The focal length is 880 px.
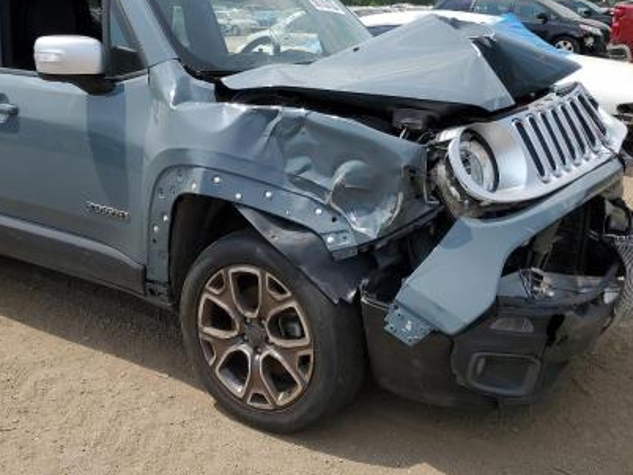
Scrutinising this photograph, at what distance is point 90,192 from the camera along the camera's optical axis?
397cm

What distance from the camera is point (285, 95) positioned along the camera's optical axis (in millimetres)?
3505

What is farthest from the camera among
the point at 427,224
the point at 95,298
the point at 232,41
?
the point at 95,298

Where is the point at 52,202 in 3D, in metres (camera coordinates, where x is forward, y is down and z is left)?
(4.14, -0.17, 1.27)

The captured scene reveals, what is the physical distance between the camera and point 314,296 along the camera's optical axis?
329 cm

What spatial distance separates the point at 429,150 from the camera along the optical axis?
3.16 m

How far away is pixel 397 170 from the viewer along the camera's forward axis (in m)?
3.11

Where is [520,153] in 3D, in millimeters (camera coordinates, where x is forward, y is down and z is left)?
(3318, -314, -754)

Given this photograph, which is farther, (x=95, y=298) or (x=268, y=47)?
(x=95, y=298)

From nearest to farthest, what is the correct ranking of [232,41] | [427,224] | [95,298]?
1. [427,224]
2. [232,41]
3. [95,298]

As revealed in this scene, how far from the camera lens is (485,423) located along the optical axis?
3.76 meters

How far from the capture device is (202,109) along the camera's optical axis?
11.6 ft

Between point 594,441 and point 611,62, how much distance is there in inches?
274

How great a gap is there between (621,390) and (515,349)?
1143 millimetres

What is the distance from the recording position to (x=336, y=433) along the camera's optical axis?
3.67m

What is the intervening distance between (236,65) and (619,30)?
10.7 meters

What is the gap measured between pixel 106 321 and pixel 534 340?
2.50 m

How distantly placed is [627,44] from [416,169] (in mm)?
11112

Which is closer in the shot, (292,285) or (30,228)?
(292,285)

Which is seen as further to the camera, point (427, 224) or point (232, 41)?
point (232, 41)

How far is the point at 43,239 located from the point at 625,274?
267 centimetres

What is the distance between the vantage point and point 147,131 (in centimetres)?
370

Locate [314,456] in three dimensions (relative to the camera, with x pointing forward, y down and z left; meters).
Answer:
(3.50, 0.86, 0.01)
